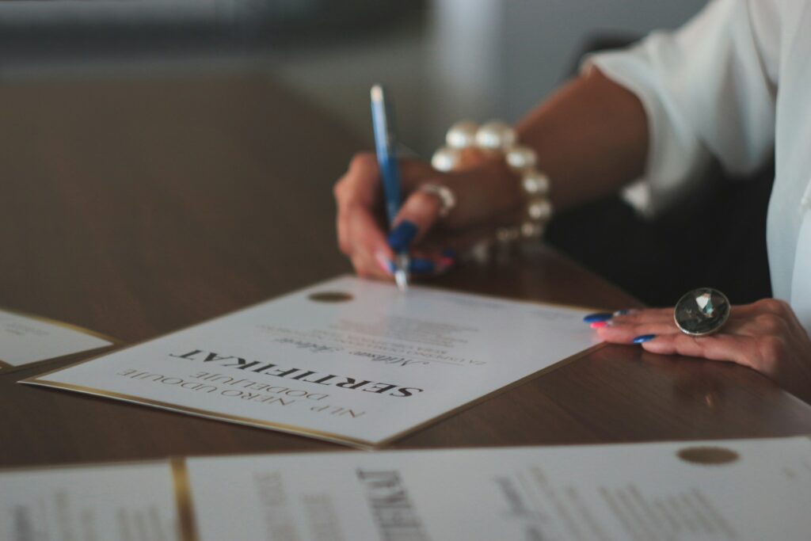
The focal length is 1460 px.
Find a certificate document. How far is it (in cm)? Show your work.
Pixel: (340, 362)
Edge pixels: (24, 382), (592, 337)
Apparent size = sqrt((592 - 24)^2 + (382 - 337)^2) = 570 px
True size ≈ 30.8 cm
Depth = focal length * true size / apparent size = 1460 * 30.8 / 570 = 78.9 cm
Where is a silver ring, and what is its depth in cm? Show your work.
Pixel: (702, 311)
Edge pixels: (675, 321), (729, 302)
Apparent size = sqrt((729 - 675)^2 + (321 - 302)^2) = 57 px
True size ≈ 3.1 cm
Depth = focal length * true size / apparent size = 1460 * 3.1 / 57 = 79.4 cm
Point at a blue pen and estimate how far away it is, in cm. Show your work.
Pixel: (389, 172)
Edge pixels: (377, 85), (403, 291)
Apparent size = sqrt((403 - 377)^2 + (291 - 85)^2) = 208 px
True size ≈ 14.1 cm
Depth = focal length * true size / apparent size = 1460 * 14.1 / 208 = 99.0 cm
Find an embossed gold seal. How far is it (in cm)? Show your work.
Pixel: (708, 455)
Edge pixels: (676, 454), (740, 457)
Apparent size = sqrt((740 - 676)^2 + (457 - 454)^2) = 64 px
True size ≈ 3.0 cm
Depth = focal length * true size / apparent size = 1460 * 3.0 / 64 = 68.4 cm
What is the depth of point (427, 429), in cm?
71.1
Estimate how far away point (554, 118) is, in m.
1.124
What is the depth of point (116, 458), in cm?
68.1
